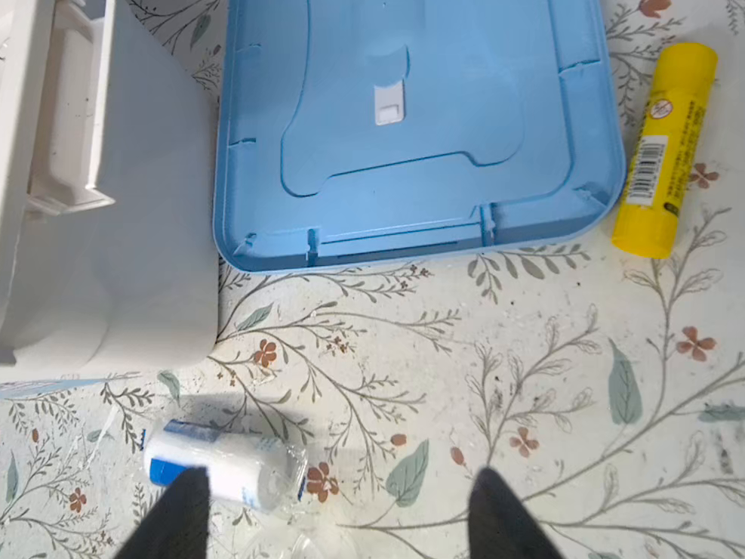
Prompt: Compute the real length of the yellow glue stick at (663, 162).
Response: Approx. 100 mm.

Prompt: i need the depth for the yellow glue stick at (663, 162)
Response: Approx. 232 mm.

